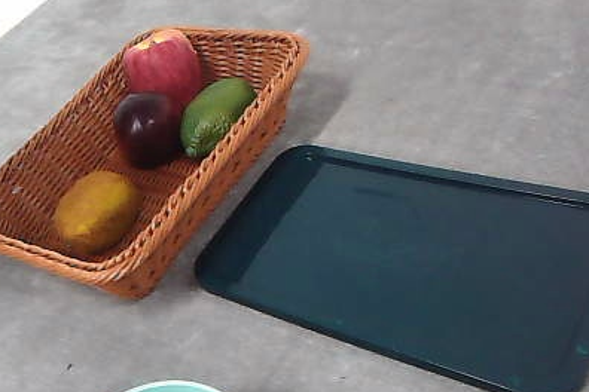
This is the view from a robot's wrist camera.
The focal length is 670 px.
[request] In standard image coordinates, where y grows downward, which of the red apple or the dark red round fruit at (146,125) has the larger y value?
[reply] the dark red round fruit
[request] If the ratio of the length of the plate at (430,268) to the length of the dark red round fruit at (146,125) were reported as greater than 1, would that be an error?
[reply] no
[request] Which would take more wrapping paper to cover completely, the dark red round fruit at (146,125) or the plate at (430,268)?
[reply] the plate
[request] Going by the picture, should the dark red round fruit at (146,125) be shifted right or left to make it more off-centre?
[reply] left
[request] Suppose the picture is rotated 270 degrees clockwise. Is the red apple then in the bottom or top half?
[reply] bottom
